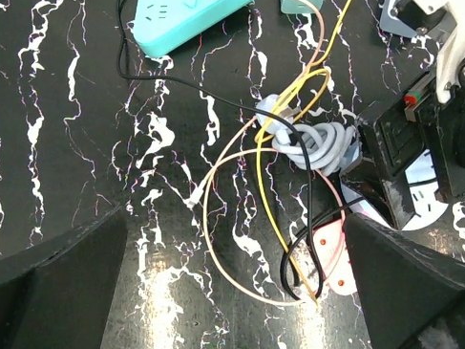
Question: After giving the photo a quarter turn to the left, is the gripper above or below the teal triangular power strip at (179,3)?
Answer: Above

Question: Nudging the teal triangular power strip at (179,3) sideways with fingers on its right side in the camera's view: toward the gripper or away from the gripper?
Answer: Away from the gripper

